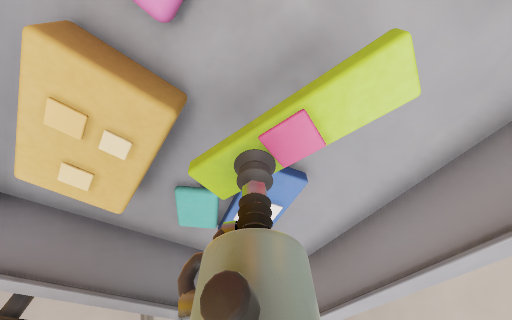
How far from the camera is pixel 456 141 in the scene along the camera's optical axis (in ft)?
0.674

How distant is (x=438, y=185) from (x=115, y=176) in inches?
12.35

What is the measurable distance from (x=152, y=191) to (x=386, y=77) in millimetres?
245

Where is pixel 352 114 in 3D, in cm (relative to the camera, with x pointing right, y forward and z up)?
(4.9, 10.8, 2.3)

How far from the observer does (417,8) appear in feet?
0.459

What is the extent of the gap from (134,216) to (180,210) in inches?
2.85

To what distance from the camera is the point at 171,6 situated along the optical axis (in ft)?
0.413

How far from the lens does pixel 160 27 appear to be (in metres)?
0.145

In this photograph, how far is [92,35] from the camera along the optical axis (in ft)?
0.471

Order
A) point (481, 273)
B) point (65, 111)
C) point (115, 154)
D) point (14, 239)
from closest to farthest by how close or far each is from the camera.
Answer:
point (65, 111) < point (115, 154) < point (14, 239) < point (481, 273)

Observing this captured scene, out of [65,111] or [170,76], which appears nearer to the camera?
[65,111]

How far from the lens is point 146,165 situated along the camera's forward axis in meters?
0.174

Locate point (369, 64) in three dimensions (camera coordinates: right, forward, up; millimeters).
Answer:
(49, 92, 42)

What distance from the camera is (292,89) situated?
0.173 meters

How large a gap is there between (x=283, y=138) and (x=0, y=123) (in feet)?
0.844

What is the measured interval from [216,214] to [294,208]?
0.097 m

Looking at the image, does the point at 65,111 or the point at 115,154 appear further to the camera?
the point at 115,154

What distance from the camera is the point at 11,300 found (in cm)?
22.5

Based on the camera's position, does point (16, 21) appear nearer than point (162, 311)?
Yes

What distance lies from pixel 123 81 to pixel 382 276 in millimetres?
301

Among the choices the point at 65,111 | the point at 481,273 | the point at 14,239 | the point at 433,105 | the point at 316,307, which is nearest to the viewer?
the point at 316,307

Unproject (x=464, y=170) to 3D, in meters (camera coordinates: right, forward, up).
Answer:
(0.205, 0.207, -0.010)

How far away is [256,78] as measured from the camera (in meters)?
0.167
